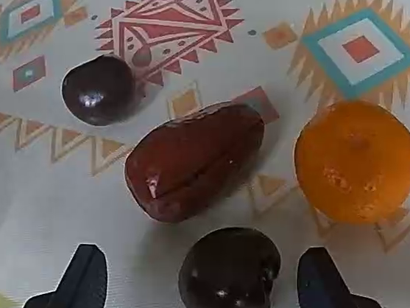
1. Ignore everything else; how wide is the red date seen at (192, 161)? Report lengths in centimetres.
Roughly 2.6 centimetres.
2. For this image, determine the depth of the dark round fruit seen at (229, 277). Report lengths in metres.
Depth: 0.109 metres.
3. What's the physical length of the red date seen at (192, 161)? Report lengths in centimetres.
That's around 4.7 centimetres.
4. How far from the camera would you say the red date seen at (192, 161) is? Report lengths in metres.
0.126 metres, roughly.
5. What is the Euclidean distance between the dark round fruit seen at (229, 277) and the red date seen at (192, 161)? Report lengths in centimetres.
Estimated: 3.4 centimetres.
